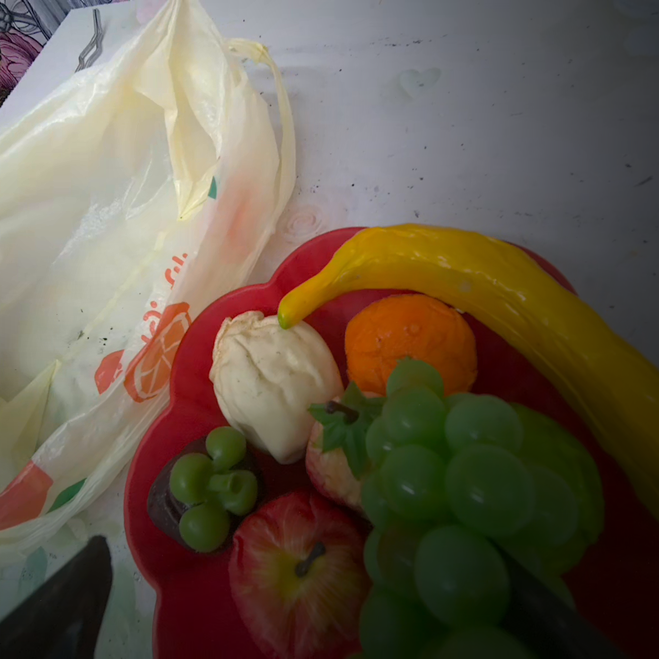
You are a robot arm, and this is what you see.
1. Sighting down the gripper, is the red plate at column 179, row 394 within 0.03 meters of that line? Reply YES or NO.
NO
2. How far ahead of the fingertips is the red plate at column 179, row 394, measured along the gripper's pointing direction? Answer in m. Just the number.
0.121
